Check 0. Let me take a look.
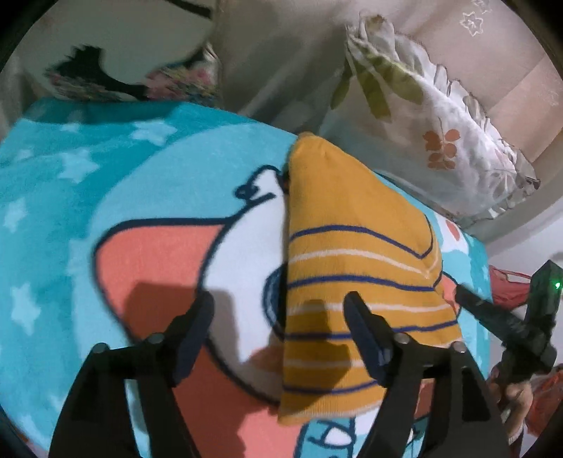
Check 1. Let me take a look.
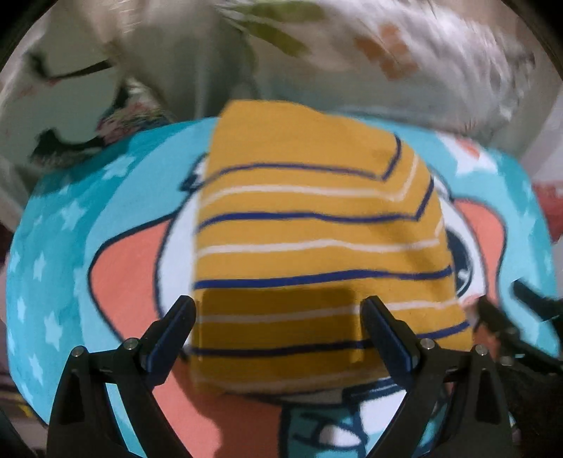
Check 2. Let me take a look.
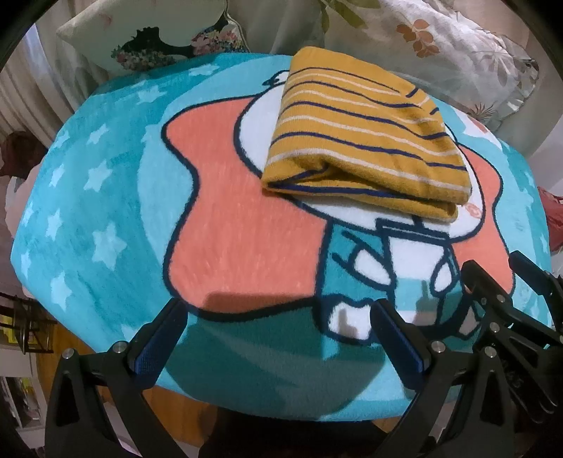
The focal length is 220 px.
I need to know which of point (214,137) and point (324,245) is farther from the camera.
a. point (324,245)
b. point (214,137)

b

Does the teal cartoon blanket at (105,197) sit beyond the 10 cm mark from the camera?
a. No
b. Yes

b

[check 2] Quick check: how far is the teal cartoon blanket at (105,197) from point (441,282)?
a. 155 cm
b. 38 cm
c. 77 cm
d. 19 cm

b

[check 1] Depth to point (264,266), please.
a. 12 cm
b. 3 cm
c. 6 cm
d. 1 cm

a

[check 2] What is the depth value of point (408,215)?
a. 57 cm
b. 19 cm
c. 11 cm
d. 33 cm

b

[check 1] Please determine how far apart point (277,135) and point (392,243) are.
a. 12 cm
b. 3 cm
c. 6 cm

a

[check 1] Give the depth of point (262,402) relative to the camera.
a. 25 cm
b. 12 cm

b

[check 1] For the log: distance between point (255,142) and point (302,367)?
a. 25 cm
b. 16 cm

b

